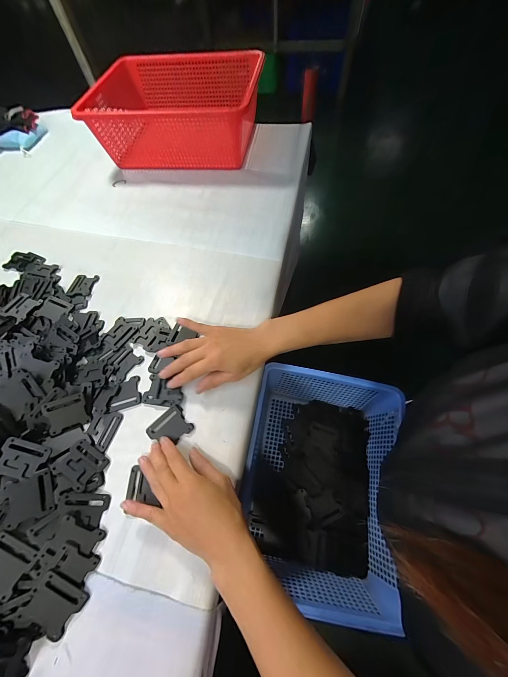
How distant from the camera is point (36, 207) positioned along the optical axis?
2.021 ft

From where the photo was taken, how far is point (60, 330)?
1.384 ft

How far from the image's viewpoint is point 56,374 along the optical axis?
1.232 feet

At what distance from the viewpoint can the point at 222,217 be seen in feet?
1.795

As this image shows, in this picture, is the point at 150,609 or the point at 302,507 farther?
the point at 302,507

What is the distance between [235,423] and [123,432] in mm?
152

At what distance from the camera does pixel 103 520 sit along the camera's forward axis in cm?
30.7

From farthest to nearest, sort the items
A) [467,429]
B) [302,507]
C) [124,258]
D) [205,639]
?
[124,258] > [302,507] > [205,639] > [467,429]

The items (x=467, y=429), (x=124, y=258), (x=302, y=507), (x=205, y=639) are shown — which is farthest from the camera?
(x=124, y=258)

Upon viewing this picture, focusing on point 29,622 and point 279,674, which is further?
point 29,622

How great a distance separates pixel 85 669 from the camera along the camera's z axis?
252 mm

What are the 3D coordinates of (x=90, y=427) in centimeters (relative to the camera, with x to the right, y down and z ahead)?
(-22.3, 12.2, 35.8)

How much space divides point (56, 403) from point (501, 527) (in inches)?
17.95

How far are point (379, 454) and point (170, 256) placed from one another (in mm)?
507

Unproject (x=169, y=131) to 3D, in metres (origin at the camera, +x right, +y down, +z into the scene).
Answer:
(-0.178, -0.435, 0.554)

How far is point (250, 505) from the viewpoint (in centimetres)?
43.2

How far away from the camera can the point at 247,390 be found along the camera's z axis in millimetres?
367

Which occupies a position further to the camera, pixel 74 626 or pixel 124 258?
pixel 124 258

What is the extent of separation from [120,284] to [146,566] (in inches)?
16.40

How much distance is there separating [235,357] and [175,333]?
123mm

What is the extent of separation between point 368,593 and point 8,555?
439mm

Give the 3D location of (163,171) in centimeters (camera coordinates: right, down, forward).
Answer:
(-22.1, -40.7, 64.3)

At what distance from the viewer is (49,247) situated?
54.3cm
